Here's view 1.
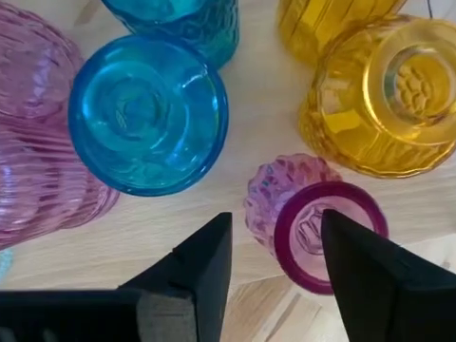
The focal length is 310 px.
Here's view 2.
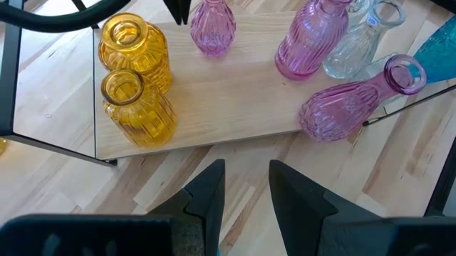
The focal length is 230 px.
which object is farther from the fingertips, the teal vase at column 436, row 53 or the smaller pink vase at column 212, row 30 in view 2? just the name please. the teal vase
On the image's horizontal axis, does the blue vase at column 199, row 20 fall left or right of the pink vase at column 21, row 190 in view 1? right
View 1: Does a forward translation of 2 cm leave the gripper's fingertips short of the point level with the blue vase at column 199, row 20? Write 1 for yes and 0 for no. 1
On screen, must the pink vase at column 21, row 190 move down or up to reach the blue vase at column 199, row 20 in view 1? up
